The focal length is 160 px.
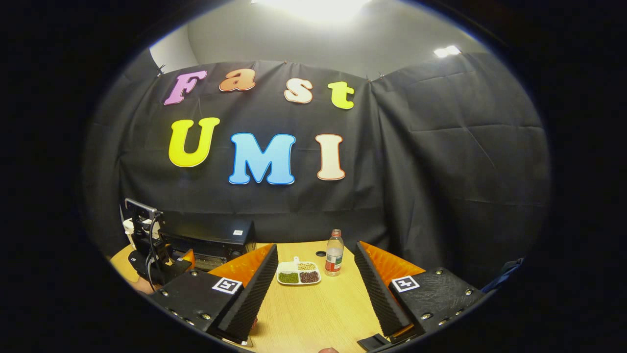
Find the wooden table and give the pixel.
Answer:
(318, 314)

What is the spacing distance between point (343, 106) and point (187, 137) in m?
0.995

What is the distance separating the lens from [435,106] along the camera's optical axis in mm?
607

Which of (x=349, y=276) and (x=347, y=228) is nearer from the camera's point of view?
(x=349, y=276)

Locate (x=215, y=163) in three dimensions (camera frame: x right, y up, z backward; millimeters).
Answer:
(-526, 97, -700)

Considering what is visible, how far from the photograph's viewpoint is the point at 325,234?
83.2cm

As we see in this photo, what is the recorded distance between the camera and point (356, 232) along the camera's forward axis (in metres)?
0.866

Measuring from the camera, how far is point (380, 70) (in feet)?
3.661

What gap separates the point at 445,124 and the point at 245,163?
3.525ft

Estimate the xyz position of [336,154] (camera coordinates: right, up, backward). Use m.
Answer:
(0.116, 0.159, -0.879)

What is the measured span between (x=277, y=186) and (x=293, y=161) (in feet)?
0.554

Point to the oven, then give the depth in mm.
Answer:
[211, 236], 388 mm

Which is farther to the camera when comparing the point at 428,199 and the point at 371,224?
the point at 371,224

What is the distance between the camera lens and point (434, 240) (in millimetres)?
574

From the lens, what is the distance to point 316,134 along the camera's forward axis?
86.0cm

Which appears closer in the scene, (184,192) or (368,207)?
(184,192)

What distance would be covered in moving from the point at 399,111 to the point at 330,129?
0.492m

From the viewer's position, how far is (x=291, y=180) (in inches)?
31.64

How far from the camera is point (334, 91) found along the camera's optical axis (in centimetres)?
93.2
